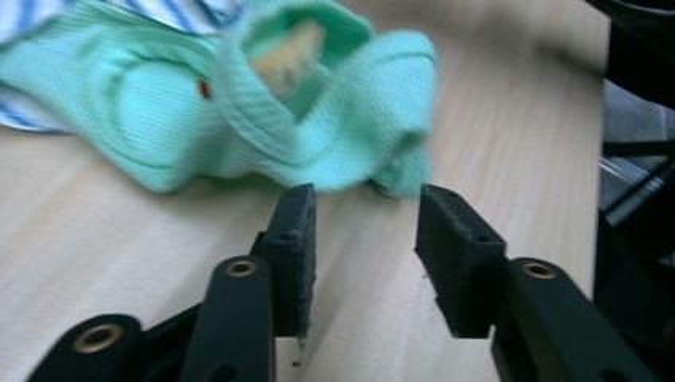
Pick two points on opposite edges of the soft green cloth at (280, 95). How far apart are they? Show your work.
Actual size ~ 15.9 cm
Opposite edges: (22, 89), (432, 100)
Size in pixels = sqrt((432 - 22)**2 + (100 - 89)**2) = 410 px
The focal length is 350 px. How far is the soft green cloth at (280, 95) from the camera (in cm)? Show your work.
Distance from the camera = focal length * actual size / size in pixels = 350 * 15.9 / 410 = 13.6 cm
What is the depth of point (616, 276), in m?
0.277
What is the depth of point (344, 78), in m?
0.132
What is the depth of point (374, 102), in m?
0.125
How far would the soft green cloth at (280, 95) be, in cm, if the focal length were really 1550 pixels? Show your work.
Distance from the camera = focal length * actual size / size in pixels = 1550 * 15.9 / 410 = 60.1 cm
